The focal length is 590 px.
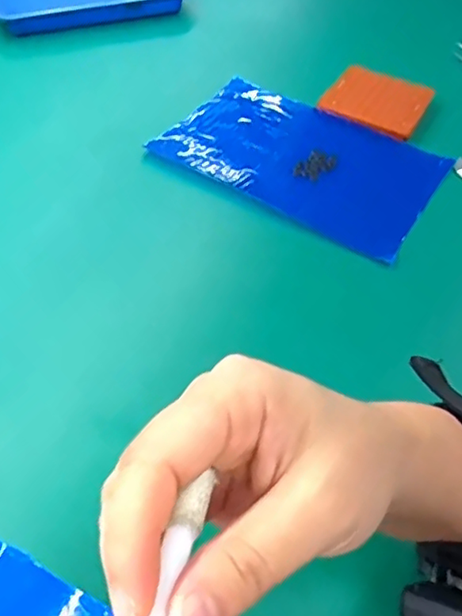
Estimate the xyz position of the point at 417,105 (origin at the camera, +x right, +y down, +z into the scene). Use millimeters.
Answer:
(169, -184, 518)

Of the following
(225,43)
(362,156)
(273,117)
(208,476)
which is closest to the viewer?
(208,476)

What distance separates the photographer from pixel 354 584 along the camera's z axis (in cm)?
28.2

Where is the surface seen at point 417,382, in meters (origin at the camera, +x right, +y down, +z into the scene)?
(0.132, 0.052, 0.418)

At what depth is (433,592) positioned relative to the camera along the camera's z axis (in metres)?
0.233

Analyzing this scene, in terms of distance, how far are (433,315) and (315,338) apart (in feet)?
0.283

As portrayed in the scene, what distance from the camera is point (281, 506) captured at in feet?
0.536

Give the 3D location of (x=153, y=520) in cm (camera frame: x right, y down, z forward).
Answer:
(-1.9, 5.3, 15.2)

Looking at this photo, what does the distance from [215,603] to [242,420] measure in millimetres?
46

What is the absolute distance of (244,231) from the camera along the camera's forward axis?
1.460ft

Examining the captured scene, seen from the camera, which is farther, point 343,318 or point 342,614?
point 343,318

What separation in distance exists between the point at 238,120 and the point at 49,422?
1.054 feet

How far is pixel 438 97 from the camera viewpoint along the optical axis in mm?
729

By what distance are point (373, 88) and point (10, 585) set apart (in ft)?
1.539

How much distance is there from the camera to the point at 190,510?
0.168 m

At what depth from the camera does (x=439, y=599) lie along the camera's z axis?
229mm

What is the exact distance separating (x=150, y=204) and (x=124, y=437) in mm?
197

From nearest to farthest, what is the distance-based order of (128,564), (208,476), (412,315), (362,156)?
1. (128,564)
2. (208,476)
3. (412,315)
4. (362,156)

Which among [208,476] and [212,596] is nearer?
[212,596]

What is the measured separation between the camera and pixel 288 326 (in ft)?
1.388

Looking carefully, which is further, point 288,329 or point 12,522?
point 288,329

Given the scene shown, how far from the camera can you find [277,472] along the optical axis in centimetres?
17.7

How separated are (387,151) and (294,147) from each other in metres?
0.079
